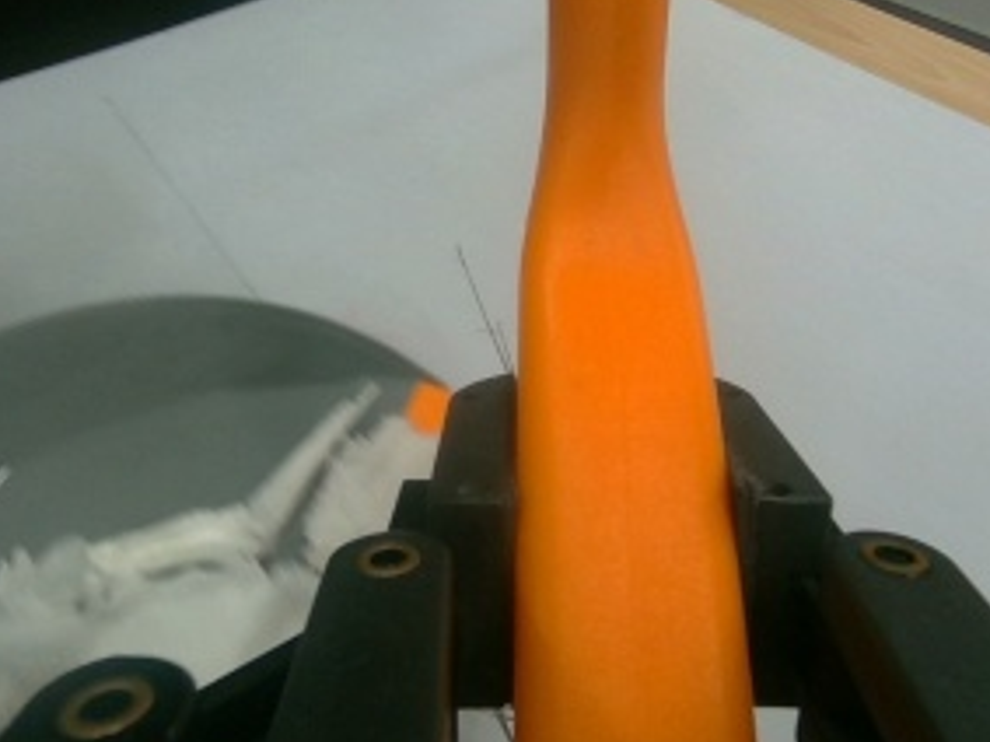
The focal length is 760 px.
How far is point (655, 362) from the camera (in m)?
0.089
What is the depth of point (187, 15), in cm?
42.1
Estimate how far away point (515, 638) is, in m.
0.078
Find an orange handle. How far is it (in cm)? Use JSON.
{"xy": [634, 666], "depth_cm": 7.1}
